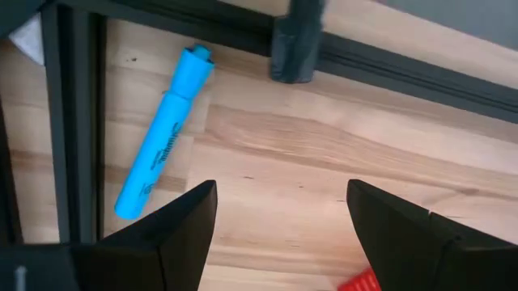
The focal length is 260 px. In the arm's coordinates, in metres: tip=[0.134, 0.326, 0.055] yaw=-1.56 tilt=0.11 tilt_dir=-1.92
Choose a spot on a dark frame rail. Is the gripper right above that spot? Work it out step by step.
Dark frame rail: at (73, 121)
Spot straight below the gripper: (265, 135)
Error right in the image ≈ -0.110 m
Error up in the image ≈ 0.019 m
Image right, in the arm's axes = (cos(yaw), sin(yaw)) = (cos(-1.56), sin(-1.56)) = (0.011, -1.000)
Image up, in the arm's axes = (-sin(yaw), cos(yaw)) = (1.000, 0.011)
Move = error right × image right + error up × image up = -0.110 × (0.011, -1.000) + 0.019 × (1.000, 0.011) = (0.018, 0.110) m
Target = tip + move = (0.134, 0.326) + (0.018, 0.110) = (0.152, 0.436) m
Length of the move = √(0.018² + 0.110²) = 0.111 m
Lined up (within 0.02 m)? 0.111 ≥ 0.02, so no
